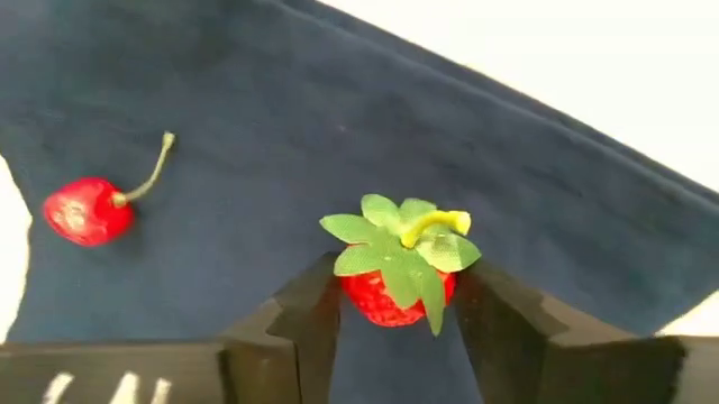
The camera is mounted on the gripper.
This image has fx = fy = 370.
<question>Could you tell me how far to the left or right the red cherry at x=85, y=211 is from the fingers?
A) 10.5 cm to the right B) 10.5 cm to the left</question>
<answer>B) 10.5 cm to the left</answer>
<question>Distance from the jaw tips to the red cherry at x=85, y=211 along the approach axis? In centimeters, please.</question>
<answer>1.6 cm</answer>
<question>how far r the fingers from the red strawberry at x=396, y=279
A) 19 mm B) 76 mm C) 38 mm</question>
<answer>A) 19 mm</answer>
